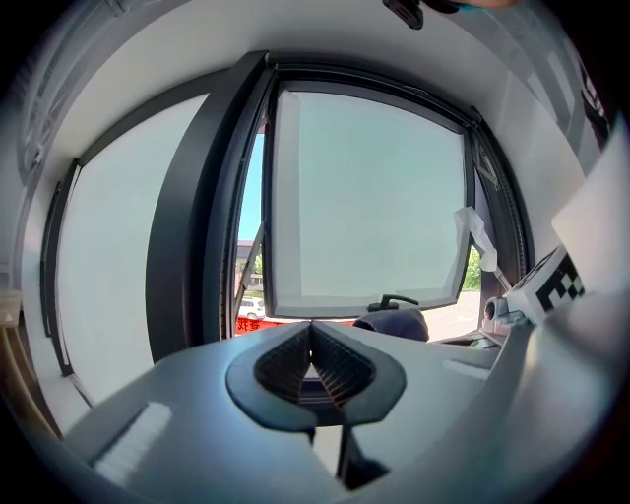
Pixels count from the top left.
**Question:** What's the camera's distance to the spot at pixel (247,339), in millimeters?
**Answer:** Its depth is about 75mm.

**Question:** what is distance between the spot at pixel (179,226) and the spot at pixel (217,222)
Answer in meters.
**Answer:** Roughly 0.048m.

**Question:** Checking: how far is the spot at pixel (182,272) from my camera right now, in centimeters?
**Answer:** Approximately 14.1cm.

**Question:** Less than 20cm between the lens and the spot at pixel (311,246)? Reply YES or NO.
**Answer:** NO

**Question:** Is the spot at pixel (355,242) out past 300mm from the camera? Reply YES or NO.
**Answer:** YES

